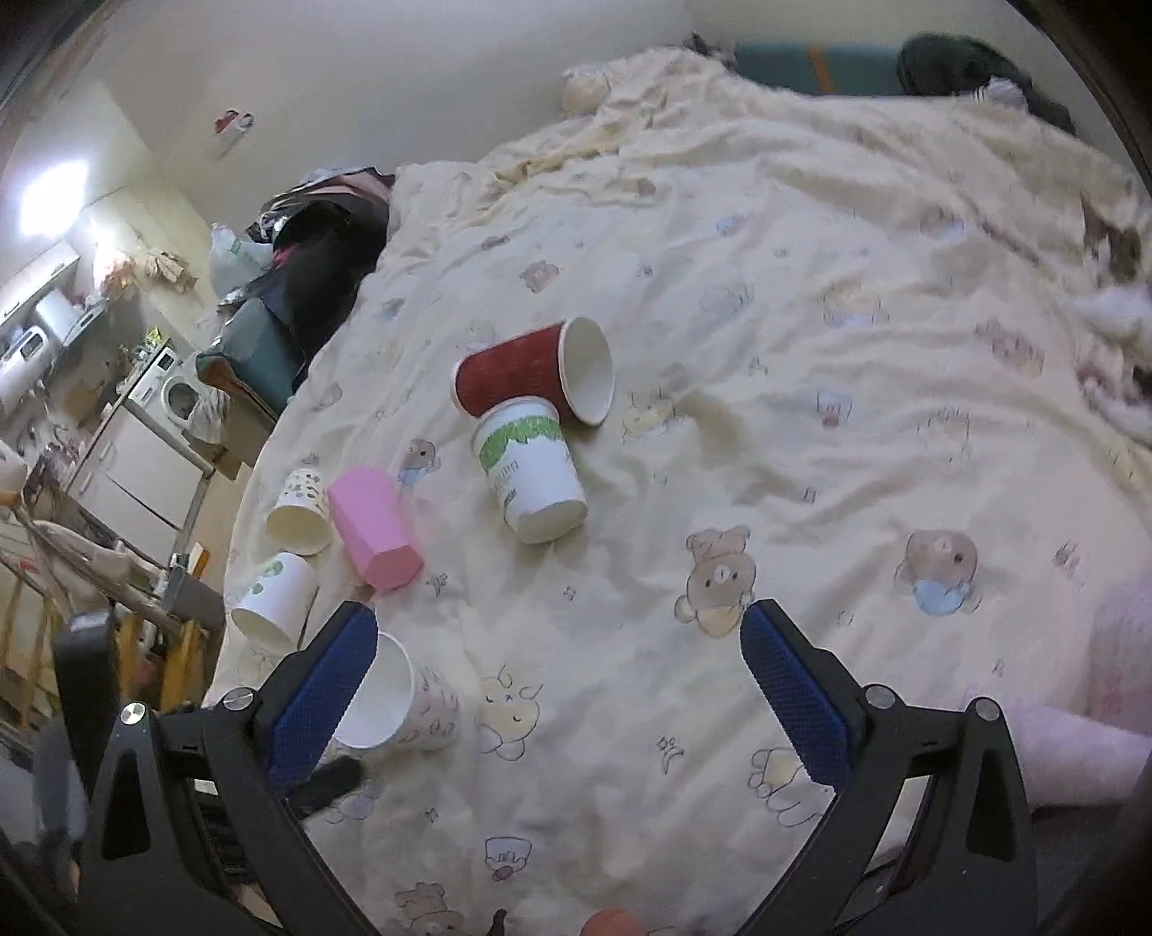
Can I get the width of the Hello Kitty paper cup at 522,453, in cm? 5.8cm
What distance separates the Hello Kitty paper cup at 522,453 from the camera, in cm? 28.9cm
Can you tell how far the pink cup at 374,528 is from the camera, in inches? 12.8in
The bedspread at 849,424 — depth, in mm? 250mm
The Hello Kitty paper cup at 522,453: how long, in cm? 10.0cm
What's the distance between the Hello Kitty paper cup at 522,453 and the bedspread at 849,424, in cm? 22.4cm
